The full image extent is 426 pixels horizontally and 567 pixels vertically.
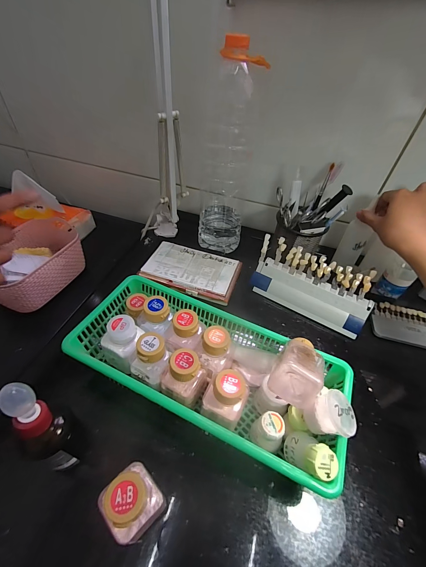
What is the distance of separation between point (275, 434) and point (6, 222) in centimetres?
64.7

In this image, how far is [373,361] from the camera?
359 millimetres

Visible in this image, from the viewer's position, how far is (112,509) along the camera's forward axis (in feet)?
0.605

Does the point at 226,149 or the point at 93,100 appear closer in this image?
the point at 226,149

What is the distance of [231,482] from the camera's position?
25.4 cm

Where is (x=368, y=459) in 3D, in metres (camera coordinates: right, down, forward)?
(0.165, 0.188, 0.276)

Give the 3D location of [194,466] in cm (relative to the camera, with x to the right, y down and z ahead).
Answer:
(-1.9, 18.7, 26.4)

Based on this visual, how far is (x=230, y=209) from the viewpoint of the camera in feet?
1.749

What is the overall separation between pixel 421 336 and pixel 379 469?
203 mm

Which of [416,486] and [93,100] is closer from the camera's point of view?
[416,486]

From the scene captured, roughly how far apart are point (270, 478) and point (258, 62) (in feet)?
1.626

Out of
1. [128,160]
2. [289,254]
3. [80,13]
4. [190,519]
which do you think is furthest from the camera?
[128,160]

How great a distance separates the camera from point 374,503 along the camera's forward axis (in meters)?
0.252

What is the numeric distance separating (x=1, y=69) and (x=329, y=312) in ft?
2.669

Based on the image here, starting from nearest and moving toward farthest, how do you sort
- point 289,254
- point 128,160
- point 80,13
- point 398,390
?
point 398,390 → point 289,254 → point 80,13 → point 128,160

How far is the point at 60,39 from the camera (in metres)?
0.622

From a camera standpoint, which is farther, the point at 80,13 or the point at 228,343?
the point at 80,13

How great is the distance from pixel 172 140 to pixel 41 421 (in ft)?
1.240

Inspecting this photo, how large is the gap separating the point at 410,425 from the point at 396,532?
0.356ft

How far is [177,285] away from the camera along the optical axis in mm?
410

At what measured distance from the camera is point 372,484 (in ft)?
0.861

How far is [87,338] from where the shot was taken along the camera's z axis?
31.0cm

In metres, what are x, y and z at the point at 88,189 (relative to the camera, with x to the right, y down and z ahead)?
(-0.367, -0.277, 0.764)
